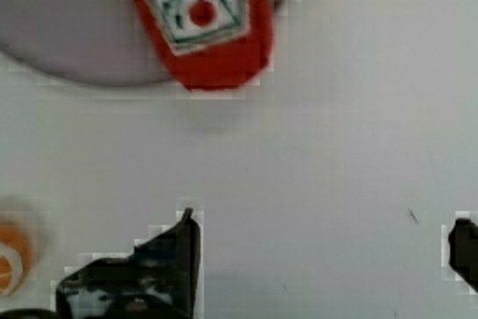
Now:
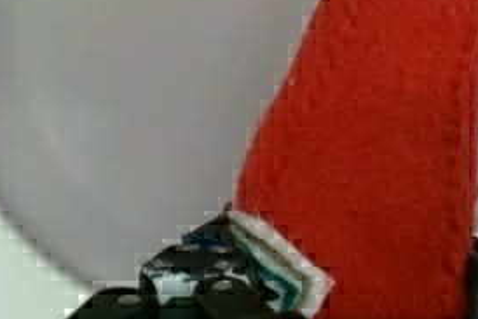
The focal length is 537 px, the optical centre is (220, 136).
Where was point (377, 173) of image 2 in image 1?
out of view
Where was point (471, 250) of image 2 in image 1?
on the gripper
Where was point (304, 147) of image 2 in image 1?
out of view
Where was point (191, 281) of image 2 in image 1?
on the gripper
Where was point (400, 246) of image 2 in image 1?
out of view
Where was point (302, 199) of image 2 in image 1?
out of view
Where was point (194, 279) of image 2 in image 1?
on the gripper
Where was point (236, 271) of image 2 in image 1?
on the gripper
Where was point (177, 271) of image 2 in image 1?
on the gripper
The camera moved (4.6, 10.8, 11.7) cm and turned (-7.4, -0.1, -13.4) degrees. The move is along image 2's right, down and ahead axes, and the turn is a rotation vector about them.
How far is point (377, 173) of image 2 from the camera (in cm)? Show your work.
Match in image 1: out of view, so can't triangulate
Depth by eye ≈ 14.1 cm
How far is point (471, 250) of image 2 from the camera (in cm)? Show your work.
Match in image 1: it moves with the camera, so can't triangulate
Depth by eye ≈ 13.5 cm
